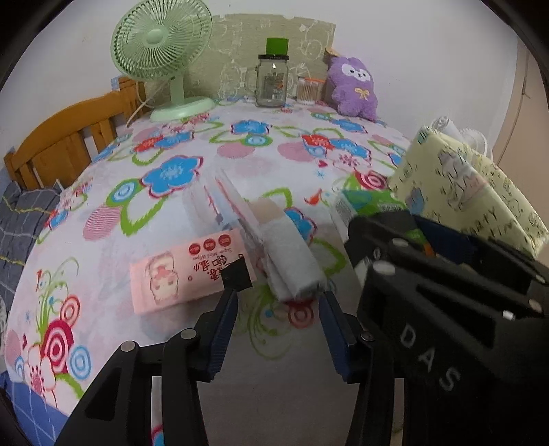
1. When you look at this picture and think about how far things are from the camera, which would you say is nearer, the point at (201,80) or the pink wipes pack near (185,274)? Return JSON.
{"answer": "pink wipes pack near (185,274)"}
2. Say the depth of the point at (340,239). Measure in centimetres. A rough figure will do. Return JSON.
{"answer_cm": 18}
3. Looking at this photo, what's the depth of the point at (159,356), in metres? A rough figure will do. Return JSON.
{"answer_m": 0.06}
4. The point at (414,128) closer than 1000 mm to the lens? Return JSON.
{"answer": true}
